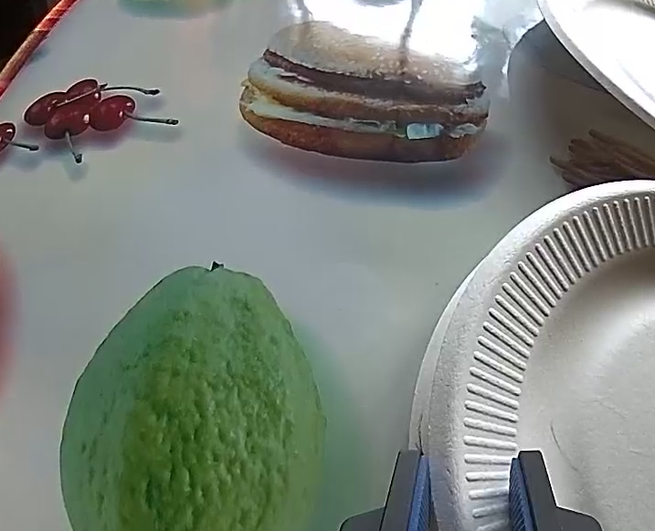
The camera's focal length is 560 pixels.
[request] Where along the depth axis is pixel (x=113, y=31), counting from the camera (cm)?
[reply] ~22.7 centimeters
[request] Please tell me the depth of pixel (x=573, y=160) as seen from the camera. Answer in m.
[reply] ~0.195 meters
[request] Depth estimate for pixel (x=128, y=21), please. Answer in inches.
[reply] ~9.1 inches
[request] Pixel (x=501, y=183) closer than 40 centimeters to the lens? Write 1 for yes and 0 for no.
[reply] 1
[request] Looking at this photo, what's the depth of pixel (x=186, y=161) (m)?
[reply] ~0.187 meters
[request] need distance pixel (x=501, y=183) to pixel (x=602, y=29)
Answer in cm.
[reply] ~12.0 centimeters
